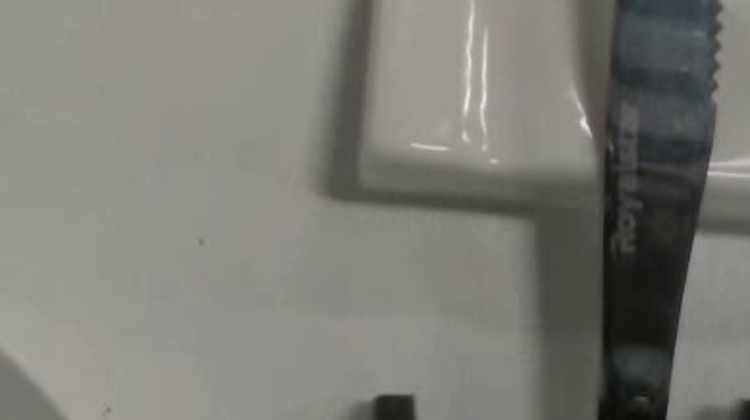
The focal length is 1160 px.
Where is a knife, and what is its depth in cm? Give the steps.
Location: (666, 29)
Edge pixels: (604, 213), (696, 219)
Size in pixels = sqrt((696 - 604)^2 + (219 - 213)^2) = 92 px
Physical size: about 1.5 cm
Depth = focal length * physical size / size in pixels = 1160 * 1.5 / 92 = 18.9 cm
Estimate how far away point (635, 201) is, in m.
0.187
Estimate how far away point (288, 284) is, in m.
0.201
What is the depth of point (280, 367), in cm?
19.9
